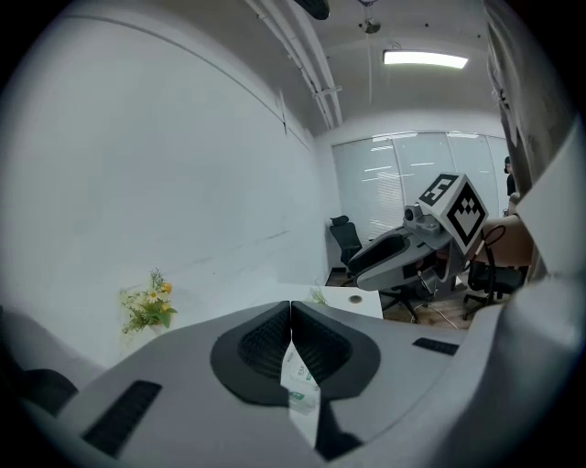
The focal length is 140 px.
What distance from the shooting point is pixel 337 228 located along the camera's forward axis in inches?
87.82

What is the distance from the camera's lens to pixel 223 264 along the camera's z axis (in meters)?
0.536

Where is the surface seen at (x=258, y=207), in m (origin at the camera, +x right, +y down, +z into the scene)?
(-0.197, -0.153, 0.780)

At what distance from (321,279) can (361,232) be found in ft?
3.779

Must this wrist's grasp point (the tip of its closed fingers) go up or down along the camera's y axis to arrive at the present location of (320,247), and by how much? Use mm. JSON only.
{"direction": "down", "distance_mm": 155}

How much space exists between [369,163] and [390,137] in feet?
2.136

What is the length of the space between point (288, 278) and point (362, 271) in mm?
944

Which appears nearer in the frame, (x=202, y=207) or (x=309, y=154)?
(x=202, y=207)

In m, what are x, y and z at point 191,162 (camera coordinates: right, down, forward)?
(-0.379, -0.269, 0.418)

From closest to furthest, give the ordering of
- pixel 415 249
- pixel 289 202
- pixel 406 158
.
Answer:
pixel 415 249, pixel 289 202, pixel 406 158

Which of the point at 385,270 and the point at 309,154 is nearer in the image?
the point at 385,270

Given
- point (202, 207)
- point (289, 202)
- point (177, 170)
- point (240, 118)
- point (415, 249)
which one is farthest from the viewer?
point (289, 202)

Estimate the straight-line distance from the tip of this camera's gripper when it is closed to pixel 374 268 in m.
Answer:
0.101

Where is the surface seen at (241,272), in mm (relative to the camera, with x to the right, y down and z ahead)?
(-243, 188, 618)

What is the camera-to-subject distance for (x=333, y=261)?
99.34 inches

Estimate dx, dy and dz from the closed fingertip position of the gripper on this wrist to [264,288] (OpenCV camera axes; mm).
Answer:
(-174, 269, 655)

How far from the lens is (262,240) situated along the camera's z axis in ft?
2.582

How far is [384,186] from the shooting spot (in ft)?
6.824

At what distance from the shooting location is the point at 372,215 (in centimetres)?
224.3

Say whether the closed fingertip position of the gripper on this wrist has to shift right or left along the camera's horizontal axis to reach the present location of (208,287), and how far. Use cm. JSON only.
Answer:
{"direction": "left", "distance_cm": 32.6}

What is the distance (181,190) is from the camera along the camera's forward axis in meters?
0.389

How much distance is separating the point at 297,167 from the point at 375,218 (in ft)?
5.580

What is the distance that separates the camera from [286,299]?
68.2cm

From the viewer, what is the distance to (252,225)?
719mm

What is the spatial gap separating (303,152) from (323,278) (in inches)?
73.33

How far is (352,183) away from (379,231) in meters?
0.995

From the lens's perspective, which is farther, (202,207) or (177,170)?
(202,207)
